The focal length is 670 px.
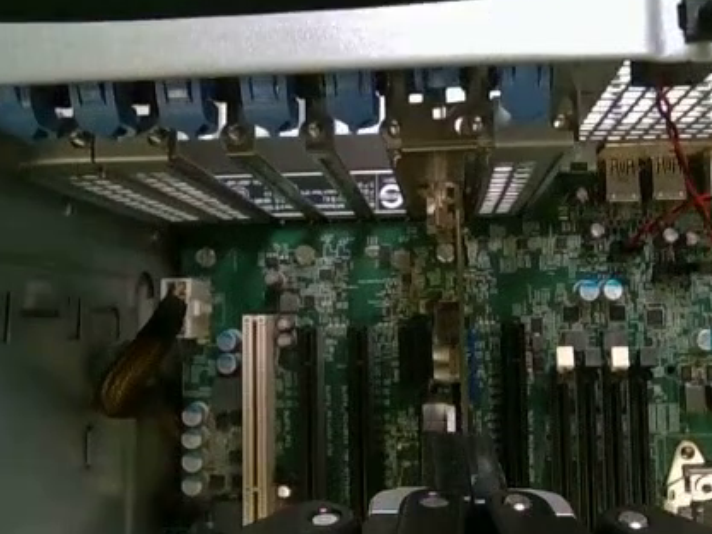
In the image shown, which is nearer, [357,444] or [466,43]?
[466,43]

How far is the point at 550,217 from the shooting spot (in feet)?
0.884

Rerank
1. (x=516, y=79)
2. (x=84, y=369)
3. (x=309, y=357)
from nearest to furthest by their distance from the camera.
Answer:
(x=516, y=79), (x=84, y=369), (x=309, y=357)

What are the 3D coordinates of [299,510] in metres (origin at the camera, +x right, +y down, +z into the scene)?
(-0.009, 0.041, 0.112)

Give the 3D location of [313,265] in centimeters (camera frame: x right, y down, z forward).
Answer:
(-1.7, -0.1, 28.0)

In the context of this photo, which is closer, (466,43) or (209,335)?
(466,43)

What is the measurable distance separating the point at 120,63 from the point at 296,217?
0.474 ft

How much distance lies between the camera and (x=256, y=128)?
0.562 ft

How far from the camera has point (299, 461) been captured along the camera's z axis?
0.881 ft

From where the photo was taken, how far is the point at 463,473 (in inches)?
5.16

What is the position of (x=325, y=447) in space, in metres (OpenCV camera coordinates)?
(-0.012, 0.072, 0.268)

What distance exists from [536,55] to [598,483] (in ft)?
0.625

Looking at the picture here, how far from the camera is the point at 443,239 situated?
10.74 inches

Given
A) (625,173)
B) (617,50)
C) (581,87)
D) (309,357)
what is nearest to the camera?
(617,50)

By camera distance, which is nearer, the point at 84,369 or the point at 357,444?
the point at 84,369

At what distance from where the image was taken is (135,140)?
0.175 meters

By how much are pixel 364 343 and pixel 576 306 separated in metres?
0.087

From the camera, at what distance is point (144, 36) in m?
0.131

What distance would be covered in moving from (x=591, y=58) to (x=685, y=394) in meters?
0.181

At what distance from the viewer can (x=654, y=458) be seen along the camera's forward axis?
0.254m

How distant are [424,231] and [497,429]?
8.5 centimetres

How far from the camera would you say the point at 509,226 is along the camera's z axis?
0.272 m

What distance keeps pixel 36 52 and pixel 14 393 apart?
3.89 inches
